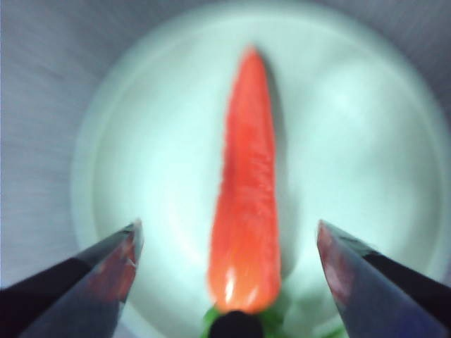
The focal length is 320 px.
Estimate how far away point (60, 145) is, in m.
0.212
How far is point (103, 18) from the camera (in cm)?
20.0
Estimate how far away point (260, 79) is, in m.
0.167
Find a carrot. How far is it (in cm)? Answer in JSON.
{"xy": [244, 251], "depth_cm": 15.9}
